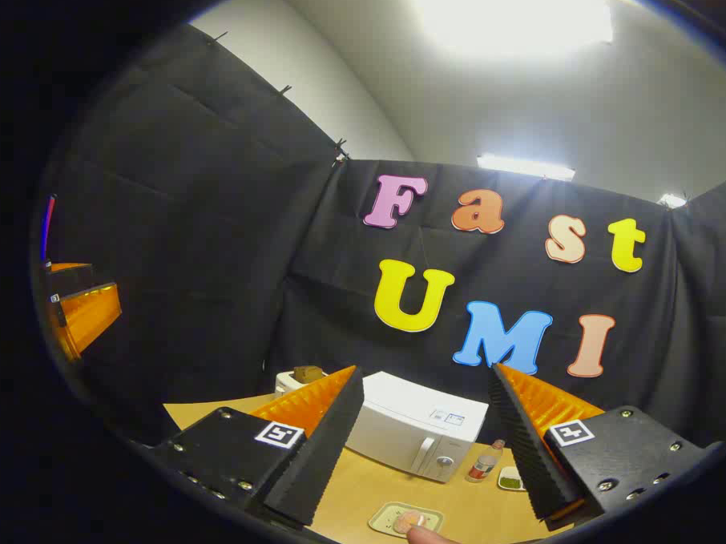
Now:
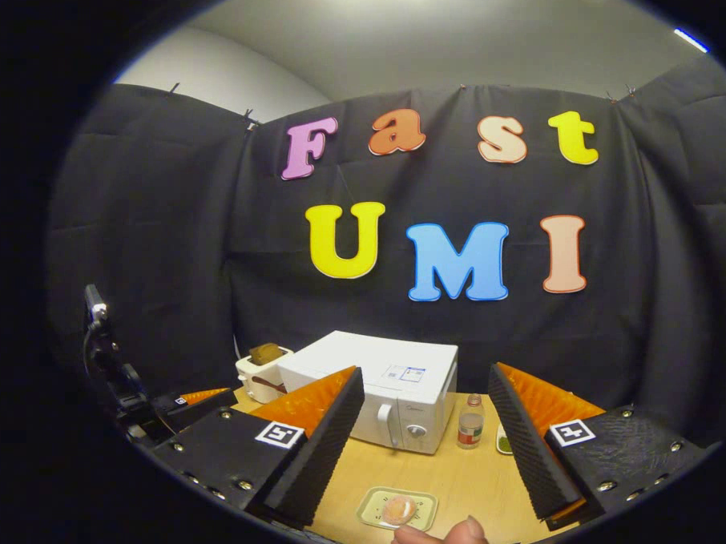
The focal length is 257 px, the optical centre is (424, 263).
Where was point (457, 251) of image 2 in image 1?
[505, 330]
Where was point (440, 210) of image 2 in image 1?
[500, 292]
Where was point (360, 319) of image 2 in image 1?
[404, 366]
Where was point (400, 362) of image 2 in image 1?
[444, 408]
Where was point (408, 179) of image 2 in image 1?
[480, 258]
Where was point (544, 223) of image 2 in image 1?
[582, 319]
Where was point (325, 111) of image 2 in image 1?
[418, 169]
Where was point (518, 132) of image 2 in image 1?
[581, 234]
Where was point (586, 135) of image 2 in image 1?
[636, 244]
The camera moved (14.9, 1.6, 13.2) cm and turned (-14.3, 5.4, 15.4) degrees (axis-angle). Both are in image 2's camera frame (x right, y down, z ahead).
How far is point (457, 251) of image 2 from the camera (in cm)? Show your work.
Same point in image 1: (505, 330)
Lens distortion: too large to triangulate
Estimated depth ≈ 86.4 cm
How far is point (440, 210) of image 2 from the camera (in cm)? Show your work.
Same point in image 1: (500, 292)
Lens distortion: too large to triangulate
Estimated depth ≈ 88.4 cm
